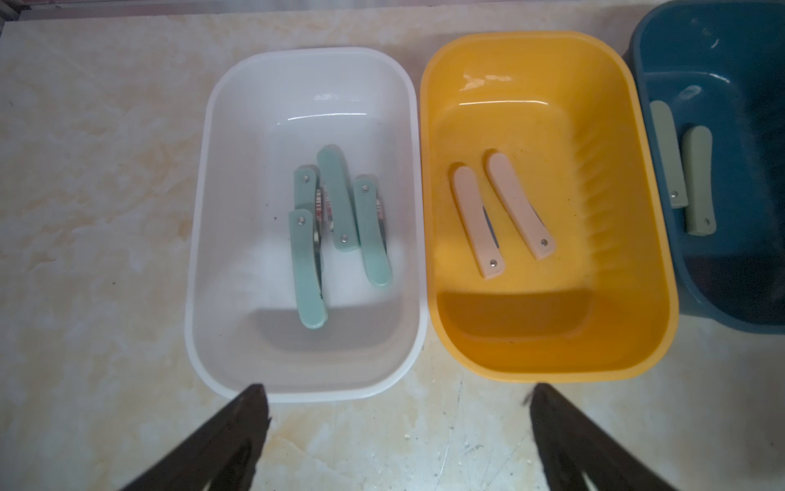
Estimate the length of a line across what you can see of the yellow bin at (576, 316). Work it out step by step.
Physical size ≈ 24.4 cm
Edge pixels: (540, 31), (556, 381)
Apparent size = √((556 − 540)² + (381 − 31)²) = 350 px
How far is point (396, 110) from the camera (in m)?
0.250
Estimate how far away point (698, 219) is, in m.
0.243
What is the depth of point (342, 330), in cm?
24.1
